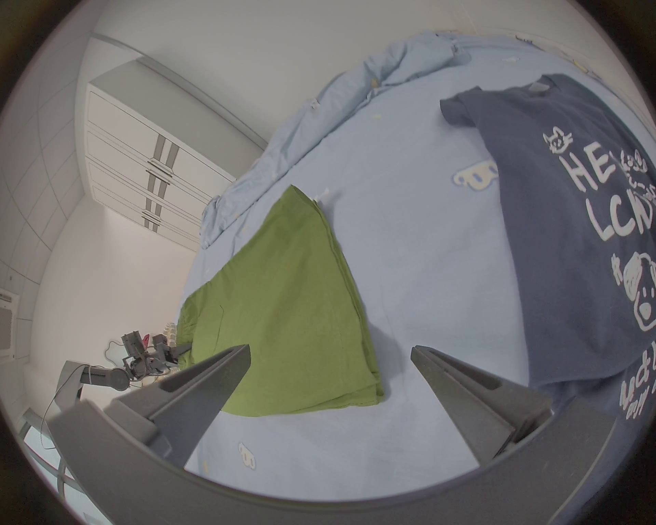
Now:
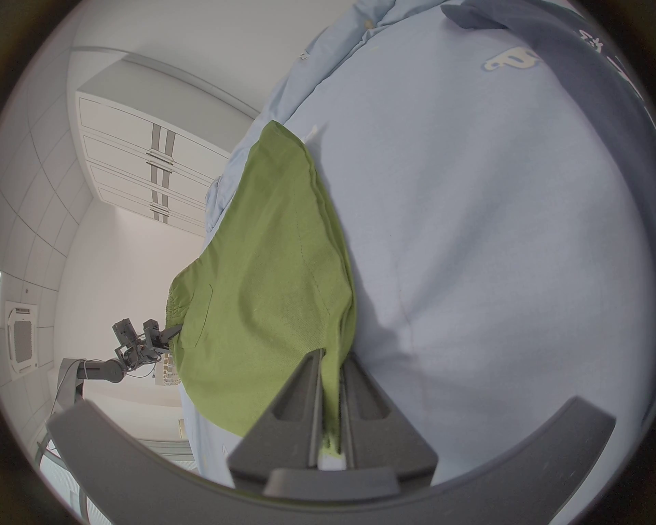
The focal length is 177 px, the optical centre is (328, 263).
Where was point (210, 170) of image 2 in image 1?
[208, 187]
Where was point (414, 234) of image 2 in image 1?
[392, 293]
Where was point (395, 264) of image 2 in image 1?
[382, 307]
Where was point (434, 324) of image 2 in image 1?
[399, 335]
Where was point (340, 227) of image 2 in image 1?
[352, 283]
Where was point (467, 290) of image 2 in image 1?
[413, 321]
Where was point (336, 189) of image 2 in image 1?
[348, 256]
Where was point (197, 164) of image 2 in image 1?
[197, 180]
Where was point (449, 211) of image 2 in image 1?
[409, 284]
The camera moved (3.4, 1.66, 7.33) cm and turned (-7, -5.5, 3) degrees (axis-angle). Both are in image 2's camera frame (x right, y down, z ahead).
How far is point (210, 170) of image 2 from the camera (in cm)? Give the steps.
Match in image 1: (208, 187)
Lens distortion: too large to triangulate
Estimated depth ≈ 107.9 cm
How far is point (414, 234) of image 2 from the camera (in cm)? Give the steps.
Match in image 1: (392, 293)
Lens distortion: small
Corrected for the turn = (392, 293) rotated by (7, 5.5, -3) degrees = (412, 268)
Shift in y = 268 − 234 = 34 px
Pixels from centre = 268 − 263 = 5 px
Depth = (focal length × move down − pixels from centre × move ahead) ÷ shift = (177 × 1.66 − 5 × 7.33) ÷ 34 = (293.82 − 36.65) ÷ 34 = 257.17 ÷ 34 = 7.6 cm
